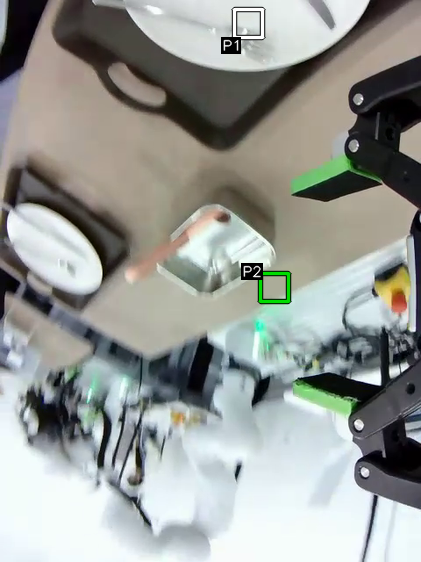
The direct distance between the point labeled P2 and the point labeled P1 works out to 0.43 metres.
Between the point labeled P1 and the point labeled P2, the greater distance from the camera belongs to the point labeled P2.
